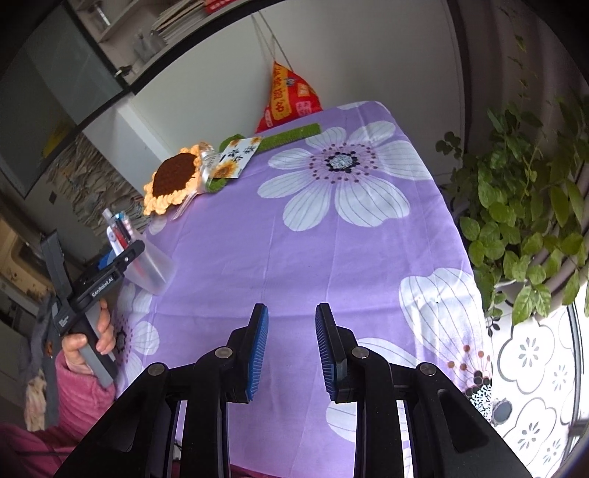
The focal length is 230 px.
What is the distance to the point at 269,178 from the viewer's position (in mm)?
356

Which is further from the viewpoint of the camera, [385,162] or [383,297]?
[385,162]

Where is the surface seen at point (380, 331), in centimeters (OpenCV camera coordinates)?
(7.2, 6.6, 16.9)

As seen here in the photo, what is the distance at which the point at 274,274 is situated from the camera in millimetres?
248

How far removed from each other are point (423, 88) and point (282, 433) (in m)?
0.862

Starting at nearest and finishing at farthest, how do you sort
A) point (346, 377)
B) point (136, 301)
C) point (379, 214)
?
point (346, 377) → point (379, 214) → point (136, 301)

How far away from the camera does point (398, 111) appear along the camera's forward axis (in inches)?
22.60

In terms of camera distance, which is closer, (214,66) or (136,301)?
(136,301)

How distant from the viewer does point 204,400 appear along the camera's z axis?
0.053 m

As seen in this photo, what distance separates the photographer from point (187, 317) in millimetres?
266

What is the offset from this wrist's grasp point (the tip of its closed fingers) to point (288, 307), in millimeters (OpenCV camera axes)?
(-5, 19, 89)

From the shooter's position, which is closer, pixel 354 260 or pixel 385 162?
pixel 354 260

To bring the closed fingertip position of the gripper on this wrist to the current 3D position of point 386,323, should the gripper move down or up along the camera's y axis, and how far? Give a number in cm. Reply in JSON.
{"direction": "down", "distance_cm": 2.3}

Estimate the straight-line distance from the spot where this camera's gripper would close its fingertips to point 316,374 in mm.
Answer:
82

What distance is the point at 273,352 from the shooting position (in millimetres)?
198

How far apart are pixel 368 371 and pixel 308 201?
0.809ft

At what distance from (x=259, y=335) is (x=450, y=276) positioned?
0.553ft

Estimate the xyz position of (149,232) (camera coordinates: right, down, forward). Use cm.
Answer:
(-33.6, -4.4, 45.7)

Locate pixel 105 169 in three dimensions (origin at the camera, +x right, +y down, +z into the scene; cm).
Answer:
(-91.3, -39.9, 77.1)

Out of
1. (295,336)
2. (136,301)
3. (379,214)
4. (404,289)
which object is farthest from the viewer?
(136,301)

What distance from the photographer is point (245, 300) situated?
24.4 cm

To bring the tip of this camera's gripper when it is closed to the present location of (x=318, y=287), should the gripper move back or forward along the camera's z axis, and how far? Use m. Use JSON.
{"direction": "forward", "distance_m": 0.088}

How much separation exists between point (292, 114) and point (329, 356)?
1.778 ft

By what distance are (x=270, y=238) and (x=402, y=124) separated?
0.664 m

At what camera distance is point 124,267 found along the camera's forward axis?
23.0cm

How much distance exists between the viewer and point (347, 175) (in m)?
0.288

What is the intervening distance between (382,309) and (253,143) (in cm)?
36.9
